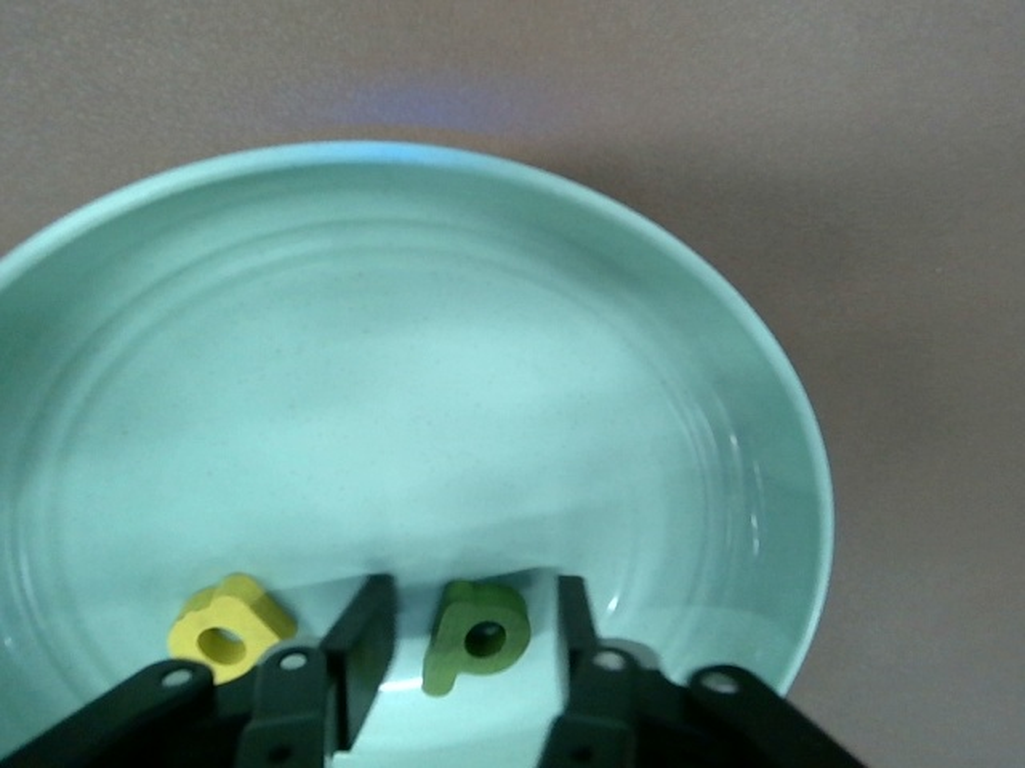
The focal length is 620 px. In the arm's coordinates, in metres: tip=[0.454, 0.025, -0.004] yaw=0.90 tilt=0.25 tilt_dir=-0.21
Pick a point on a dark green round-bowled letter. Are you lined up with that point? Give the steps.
Dark green round-bowled letter: at (481, 640)
Going straight down, the gripper lands at: (475, 611)
Error right in the picture ≈ 0.002 m
Error up in the picture ≈ -0.005 m
Picture right, in the arm's axes = (cos(yaw), sin(yaw)) = (cos(0.90), sin(0.90)) = (0.622, 0.783)
Picture up, in the arm's axes = (-sin(yaw), cos(yaw)) = (-0.783, 0.622)
Move = error right × picture right + error up × picture up = 0.002 × (0.622, 0.783) + (-0.005) × (-0.783, 0.622) = (0.005, -0.002) m
Goal = tip + move = (0.454, 0.025) + (0.005, -0.002) = (0.459, 0.023) m
Distance to move = √(0.005² + (-0.002)²) = 0.005 m
Lined up (within 0.02 m)? 0.005 < 0.02, so yes
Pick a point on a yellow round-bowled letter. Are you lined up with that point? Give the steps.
Yellow round-bowled letter: at (233, 624)
Going straight down, the gripper lands at: (475, 611)
Error right in the picture ≈ -0.058 m
Error up in the picture ≈ 0.006 m (measured parallel to the ground, though from here the point appears below the landing spot)
Picture right, in the arm's axes = (cos(yaw), sin(yaw)) = (cos(0.90), sin(0.90)) = (0.622, 0.783)
Picture up, in the arm's axes = (-sin(yaw), cos(yaw)) = (-0.783, 0.622)
Move = error right × picture right + error up × picture up = -0.058 × (0.622, 0.783) + 0.006 × (-0.783, 0.622) = (-0.041, -0.042) m
Goal = tip + move = (0.454, 0.025) + (-0.041, -0.042) = (0.413, -0.017) m
Distance to move = √((-0.041)² + (-0.042)²) = 0.059 m
Lined up (within 0.02 m)? 0.059 ≥ 0.02, so no
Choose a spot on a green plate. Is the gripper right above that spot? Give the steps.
Green plate: at (401, 352)
Going straight down, the gripper lands at: (475, 611)
Error right in the picture ≈ -0.014 m
Error up in the picture ≈ 0.073 m
Picture right, in the arm's axes = (cos(yaw), sin(yaw)) = (cos(0.90), sin(0.90)) = (0.622, 0.783)
Picture up, in the arm's axes = (-sin(yaw), cos(yaw)) = (-0.783, 0.622)
Move = error right × picture right + error up × picture up = -0.014 × (0.622, 0.783) + 0.073 × (-0.783, 0.622) = (-0.066, 0.034) m
Goal = tip + move = (0.454, 0.025) + (-0.066, 0.034) = (0.388, 0.059) m
Distance to move = √((-0.066)² + 0.034²) = 0.074 m
Lined up (within 0.02 m)? 0.074 ≥ 0.02, so no
